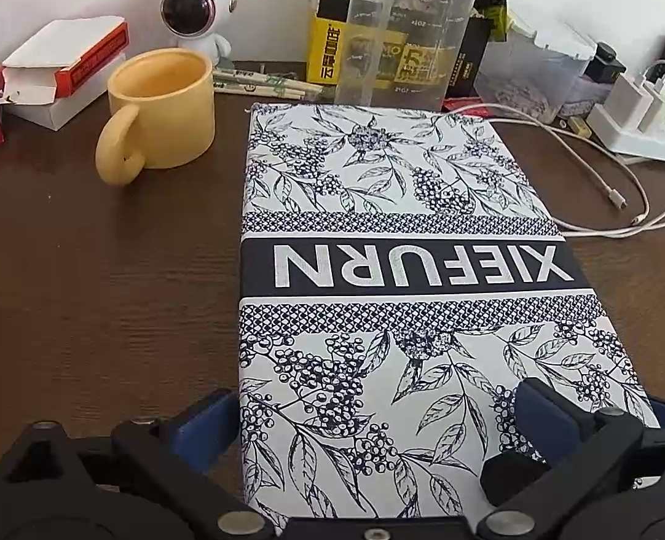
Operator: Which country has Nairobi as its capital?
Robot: Kenya
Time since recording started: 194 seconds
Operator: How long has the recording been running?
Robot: It has been running for 194 seconds.
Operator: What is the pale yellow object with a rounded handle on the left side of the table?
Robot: It is a mug.
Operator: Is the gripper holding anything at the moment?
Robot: The gripper's jaws are open and it doesn't appear to be holding anything.
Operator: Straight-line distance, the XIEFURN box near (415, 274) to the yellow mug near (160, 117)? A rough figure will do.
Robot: I'd say 10 inches.
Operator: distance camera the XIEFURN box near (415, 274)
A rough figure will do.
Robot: About 7 inches from the camera.
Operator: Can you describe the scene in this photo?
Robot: A dark brown tabletop holds a large white item with a dark plant pattern and a lettered band, with a mug to its left. Small boxes, clear containers, a little figure and white cables are gathered toward the back. Parts of a black gripper with blue pads show at the bottom.
